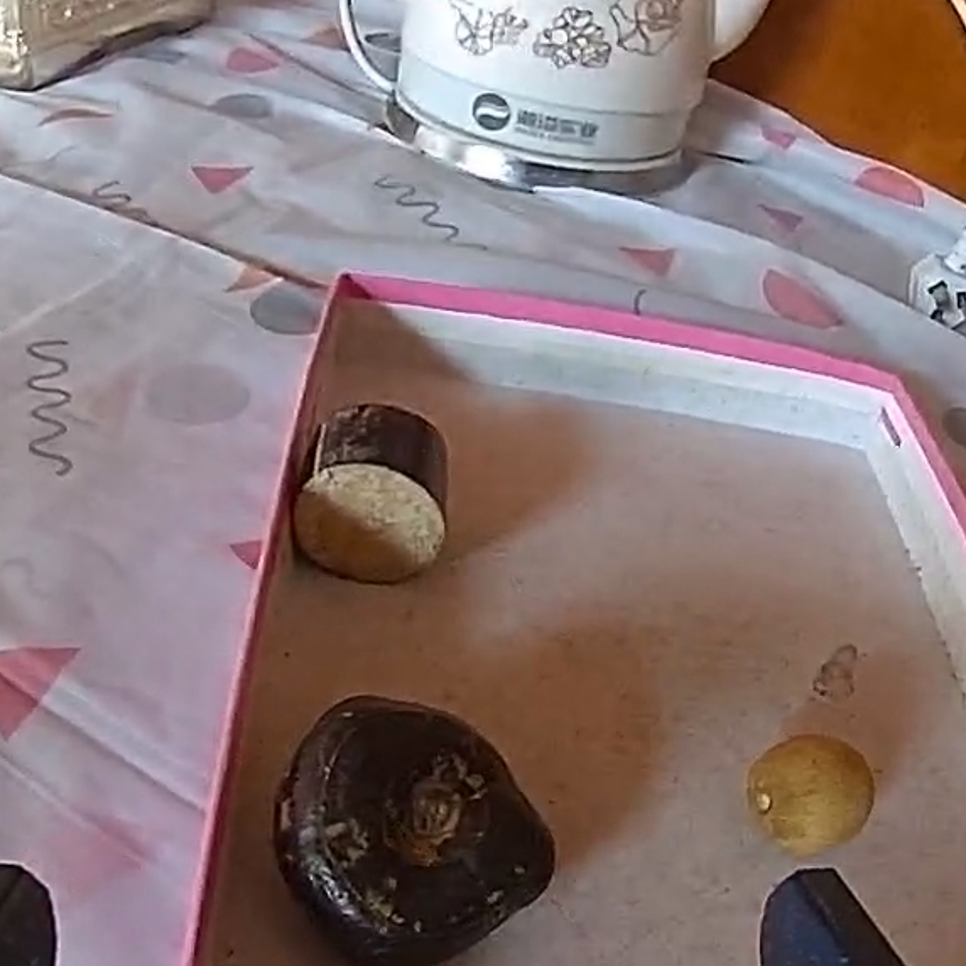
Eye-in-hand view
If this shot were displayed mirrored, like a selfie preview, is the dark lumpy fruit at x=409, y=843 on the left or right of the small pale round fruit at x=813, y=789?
right
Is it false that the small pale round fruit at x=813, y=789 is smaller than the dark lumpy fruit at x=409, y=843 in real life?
no
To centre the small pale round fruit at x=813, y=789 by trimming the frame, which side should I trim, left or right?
left
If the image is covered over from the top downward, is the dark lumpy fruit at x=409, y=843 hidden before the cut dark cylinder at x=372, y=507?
no
